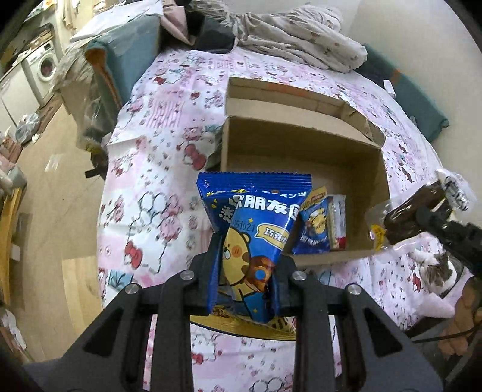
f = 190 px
camera-to-spot at pixel [140, 106] minus camera-to-box @ [301, 151]? Roughly is fine. -> 3 inches
The spot at pixel [169, 103] closer than 7 inches to the lens? Return a boolean. -> False
I'd like to know which is nearer the camera: the spot at pixel [200, 219] or the spot at pixel [249, 77]. -> The spot at pixel [200, 219]
Estimate depth: the spot at pixel [252, 295]. Roughly is fine. -> 3 inches
How far into the scene is the spot at pixel [158, 290], counting from the camera? Roughly is fine. -> 3 inches
Please tell me the depth of the spot at pixel [376, 255] as seen from the camera. Roughly is fine. -> 12 inches
